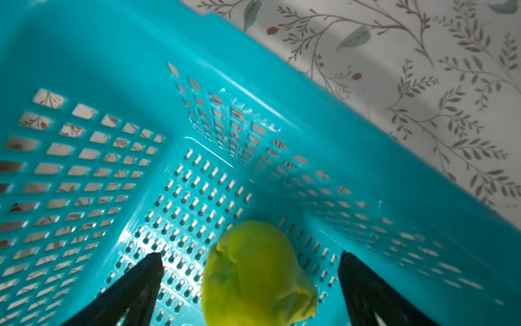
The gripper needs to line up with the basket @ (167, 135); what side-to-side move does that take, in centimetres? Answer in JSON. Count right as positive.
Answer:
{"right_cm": -6.6}
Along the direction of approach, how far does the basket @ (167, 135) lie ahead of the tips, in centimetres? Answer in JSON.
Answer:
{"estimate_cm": 7.9}
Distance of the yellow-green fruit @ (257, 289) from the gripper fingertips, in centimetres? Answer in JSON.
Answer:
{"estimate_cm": 1.7}
